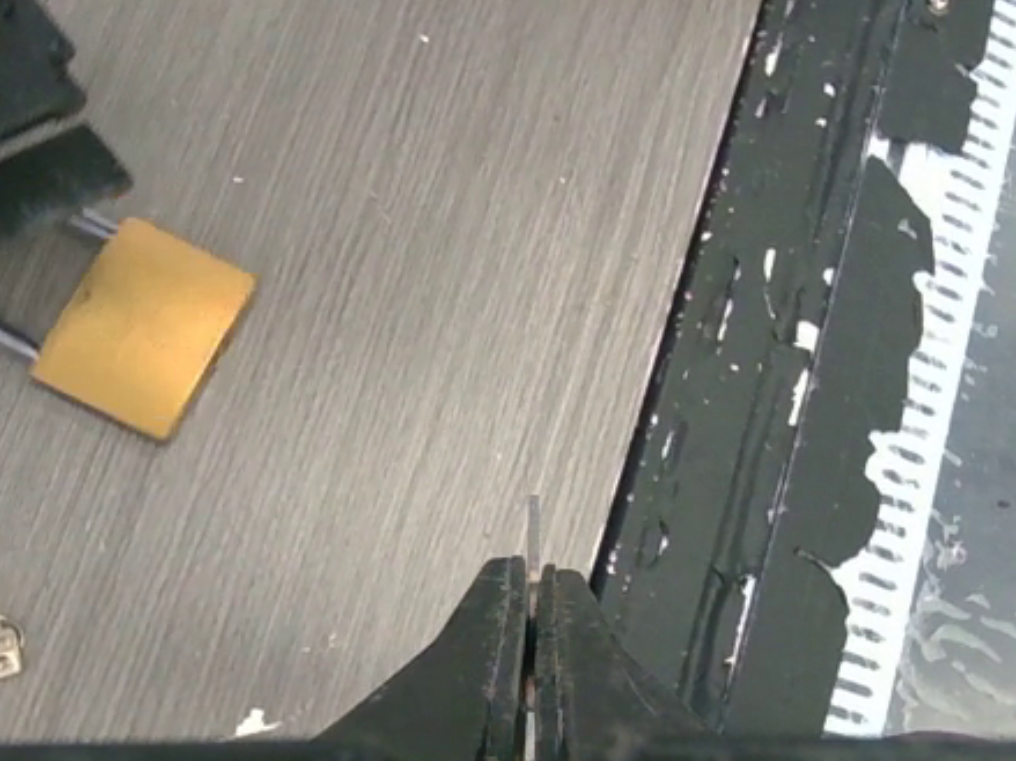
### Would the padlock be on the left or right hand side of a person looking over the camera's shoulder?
left

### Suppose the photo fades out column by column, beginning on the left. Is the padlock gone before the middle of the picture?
yes

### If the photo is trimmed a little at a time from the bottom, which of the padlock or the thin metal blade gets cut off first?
the thin metal blade

